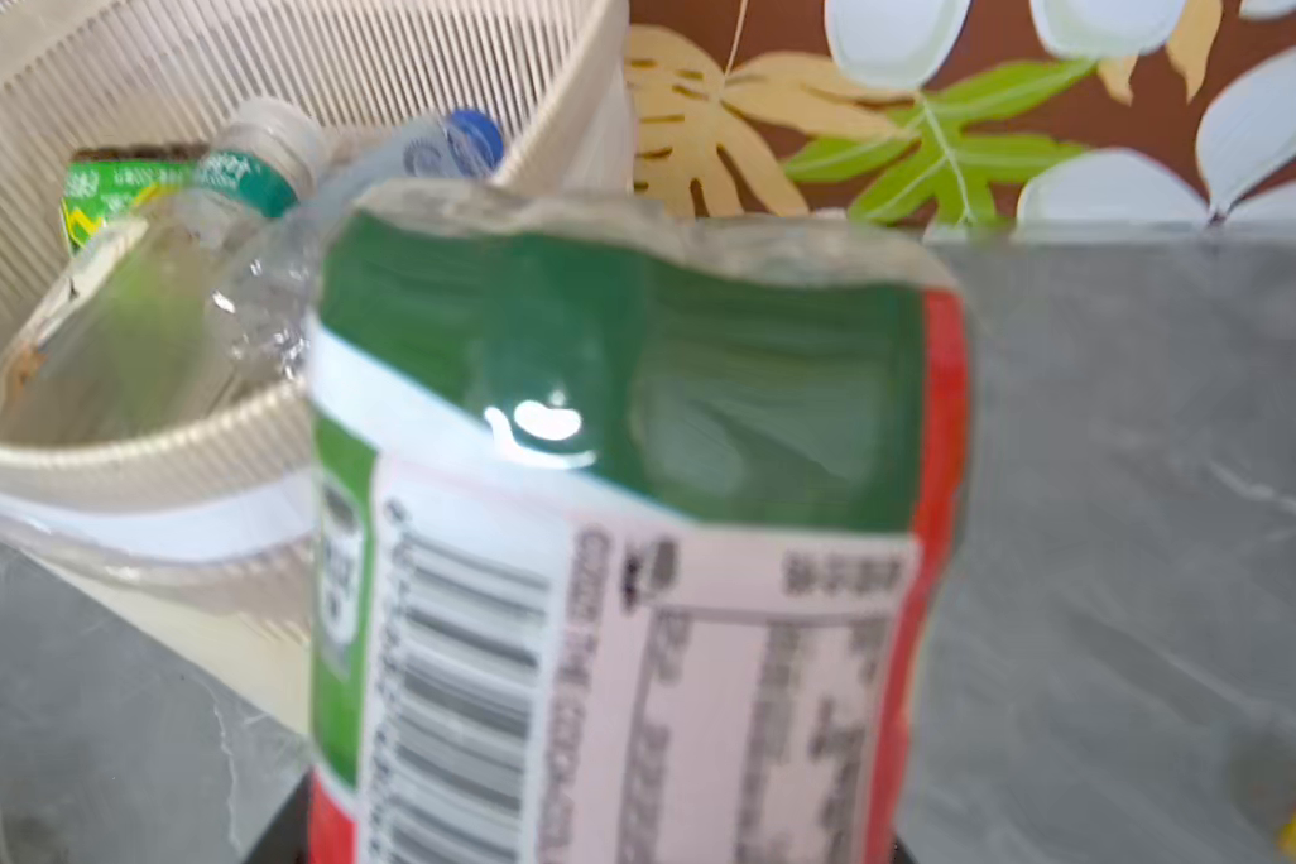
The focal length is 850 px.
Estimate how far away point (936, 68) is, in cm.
51.5
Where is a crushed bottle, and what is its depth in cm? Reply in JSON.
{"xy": [612, 553], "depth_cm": 5.3}
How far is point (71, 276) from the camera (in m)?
0.274
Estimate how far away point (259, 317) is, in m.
0.262
